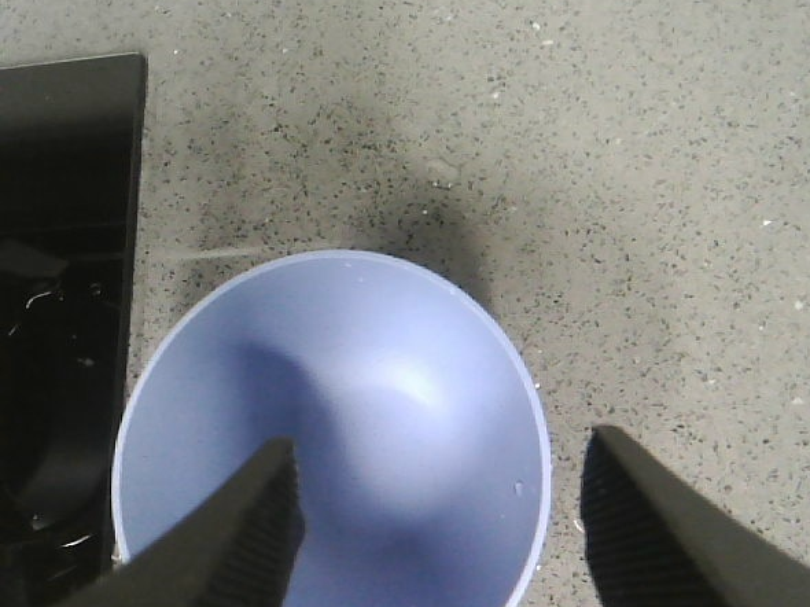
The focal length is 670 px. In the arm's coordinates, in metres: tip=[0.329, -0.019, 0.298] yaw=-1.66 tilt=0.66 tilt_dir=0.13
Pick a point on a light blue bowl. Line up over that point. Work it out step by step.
Light blue bowl: at (349, 353)
Where the gripper would land: (505, 486)
Offset right in the image: about -0.068 m
Offset up in the image: about 0.058 m
Image right, in the arm's axes = (cos(yaw), sin(yaw)) = (cos(-1.66), sin(-1.66)) = (-0.089, -0.996)
Image up, in the arm's axes = (-sin(yaw), cos(yaw)) = (0.996, -0.089)
Move = offset right * image right + offset up * image up = -0.068 * (-0.089, -0.996) + 0.058 * (0.996, -0.089) = (0.064, 0.063) m
Goal = tip + move = (0.329, -0.019) + (0.064, 0.063) = (0.393, 0.044) m
Length of the move = sqrt(0.064^2 + 0.063^2) = 0.090 m
Lined up already (within 0.02 m)? 0.090 >= 0.02, so no
